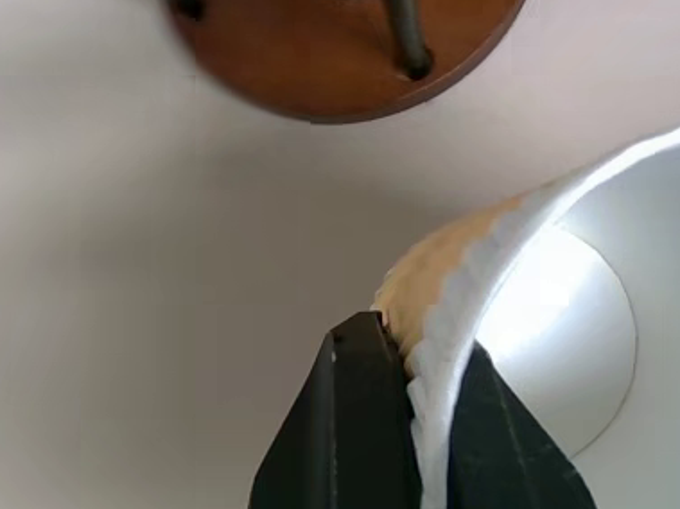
Which is more close to camera, pixel (490, 477) or pixel (576, 441)?
Pixel (490, 477).
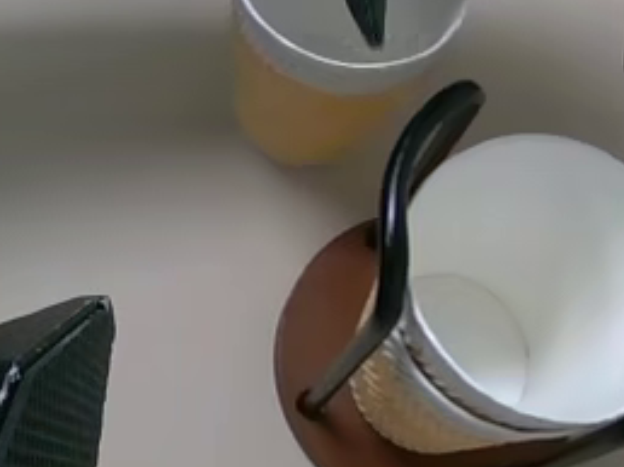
Which is more close to camera, pixel (453, 441) or pixel (44, 100)?
Pixel (453, 441).
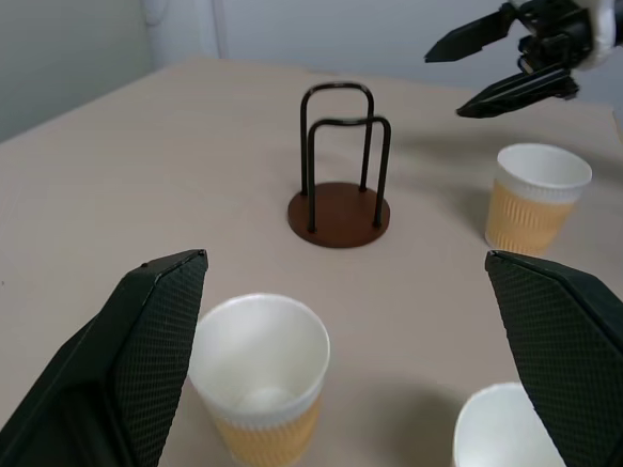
Which is more close to camera, pixel (209, 331) or pixel (572, 398)?
Pixel (572, 398).
